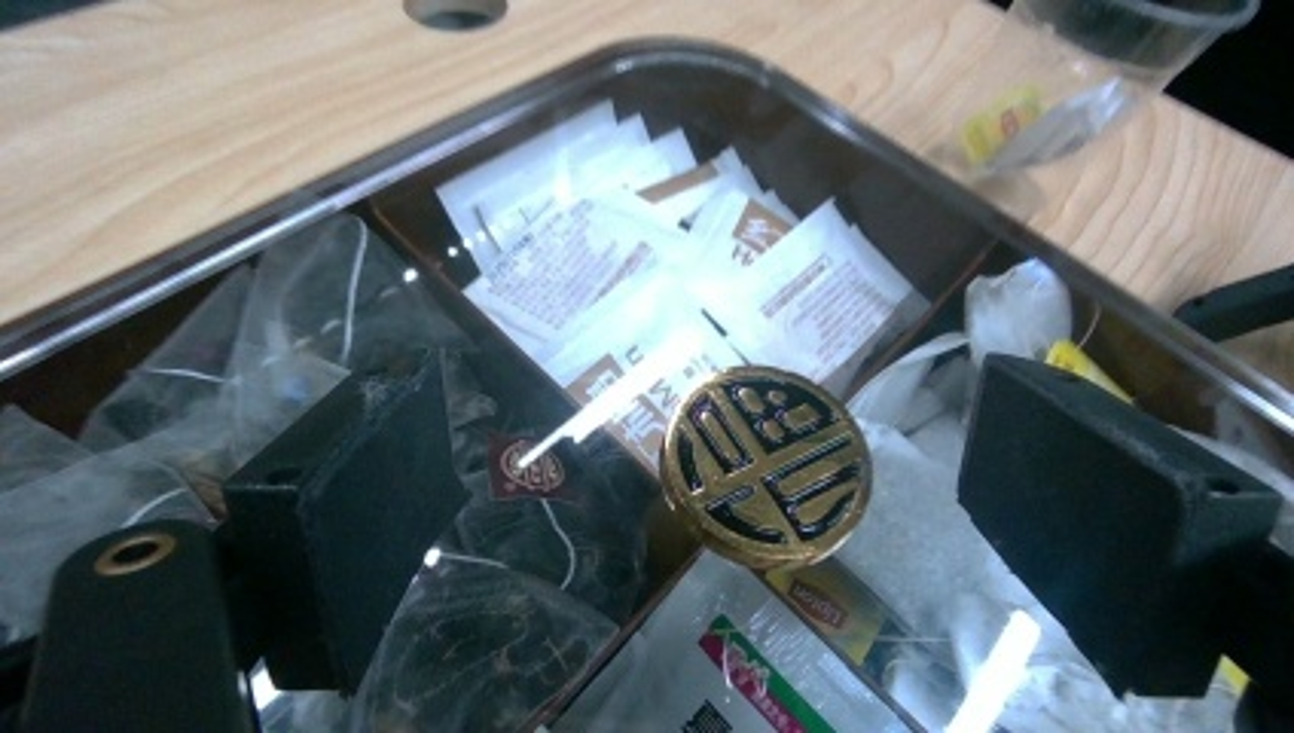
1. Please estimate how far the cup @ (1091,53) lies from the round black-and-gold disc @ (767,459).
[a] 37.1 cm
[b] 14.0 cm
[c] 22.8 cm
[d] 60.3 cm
c
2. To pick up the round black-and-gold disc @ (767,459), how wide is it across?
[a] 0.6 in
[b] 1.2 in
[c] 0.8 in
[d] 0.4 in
b
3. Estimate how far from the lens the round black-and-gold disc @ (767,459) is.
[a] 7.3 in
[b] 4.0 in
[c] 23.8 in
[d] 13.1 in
b
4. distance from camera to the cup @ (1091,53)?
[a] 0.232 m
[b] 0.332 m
a
